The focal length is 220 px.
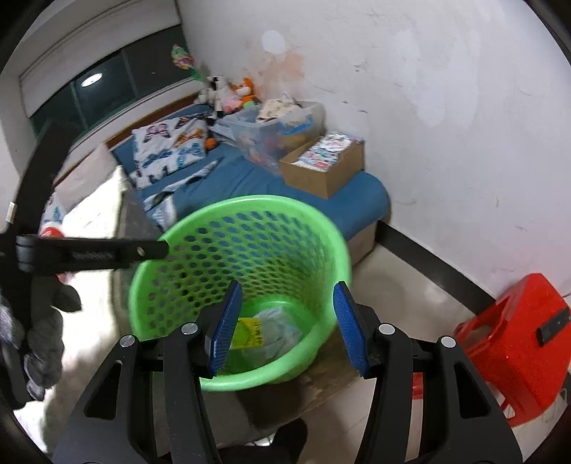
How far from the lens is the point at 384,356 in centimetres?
6.5

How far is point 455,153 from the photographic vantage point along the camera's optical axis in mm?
465

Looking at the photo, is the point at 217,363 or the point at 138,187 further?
the point at 138,187

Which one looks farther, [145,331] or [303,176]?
[303,176]

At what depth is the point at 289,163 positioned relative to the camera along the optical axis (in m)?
0.749

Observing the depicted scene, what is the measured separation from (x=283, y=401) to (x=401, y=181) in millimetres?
755

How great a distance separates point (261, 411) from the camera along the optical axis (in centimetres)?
29.2

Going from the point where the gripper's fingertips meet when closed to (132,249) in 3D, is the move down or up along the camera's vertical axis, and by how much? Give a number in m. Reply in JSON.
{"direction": "up", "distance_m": 0.022}

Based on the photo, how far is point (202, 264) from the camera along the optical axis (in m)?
0.352

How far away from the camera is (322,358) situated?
351 mm

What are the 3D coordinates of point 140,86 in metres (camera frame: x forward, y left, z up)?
(1.572, 1.576, 1.539)

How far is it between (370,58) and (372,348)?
2.527 ft

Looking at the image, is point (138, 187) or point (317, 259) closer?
point (317, 259)

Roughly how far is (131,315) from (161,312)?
0.056 m

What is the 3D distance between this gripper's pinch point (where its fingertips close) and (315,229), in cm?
15.1

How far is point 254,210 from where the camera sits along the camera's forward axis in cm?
33.1

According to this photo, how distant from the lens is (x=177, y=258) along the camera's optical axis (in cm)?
31.0

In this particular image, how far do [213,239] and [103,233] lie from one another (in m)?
0.224

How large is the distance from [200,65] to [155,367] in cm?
247.5

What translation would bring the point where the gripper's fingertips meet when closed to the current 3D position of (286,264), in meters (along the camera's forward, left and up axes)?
(0.251, 0.003, -0.022)

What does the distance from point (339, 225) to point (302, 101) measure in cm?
63.8

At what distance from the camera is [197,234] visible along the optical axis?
1.076 ft

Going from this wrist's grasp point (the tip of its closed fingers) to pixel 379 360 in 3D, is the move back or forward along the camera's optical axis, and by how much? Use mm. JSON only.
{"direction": "back", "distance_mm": 66}

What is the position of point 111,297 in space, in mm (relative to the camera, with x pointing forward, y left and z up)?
(193, 212, -81)

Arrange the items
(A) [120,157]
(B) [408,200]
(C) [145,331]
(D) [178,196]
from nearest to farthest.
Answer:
1. (C) [145,331]
2. (B) [408,200]
3. (D) [178,196]
4. (A) [120,157]

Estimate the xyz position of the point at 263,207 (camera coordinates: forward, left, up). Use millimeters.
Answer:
(325, 35, 34)

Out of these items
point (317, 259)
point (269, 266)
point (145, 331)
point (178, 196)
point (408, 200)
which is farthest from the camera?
point (178, 196)
